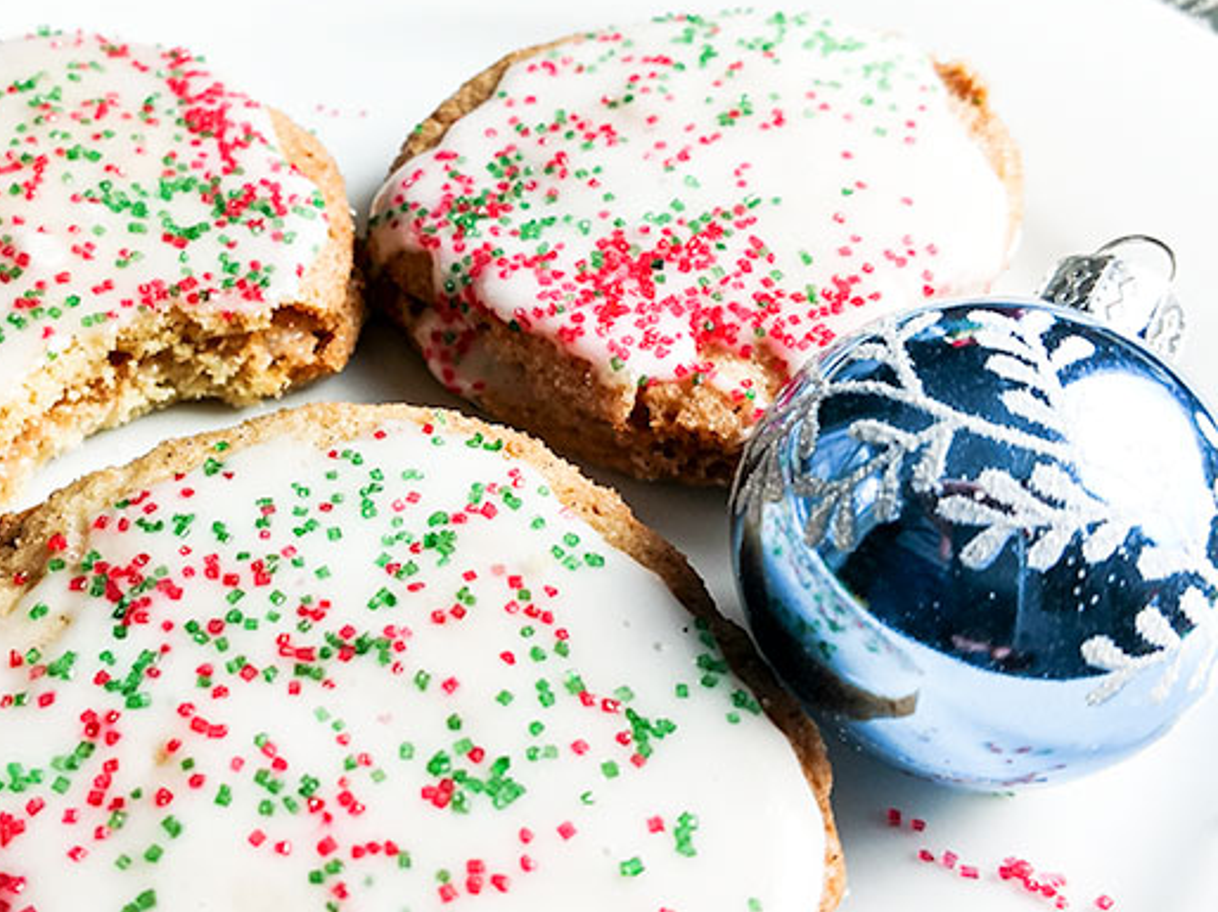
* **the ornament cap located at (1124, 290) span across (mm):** 12
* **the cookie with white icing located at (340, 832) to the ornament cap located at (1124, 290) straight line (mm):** 87
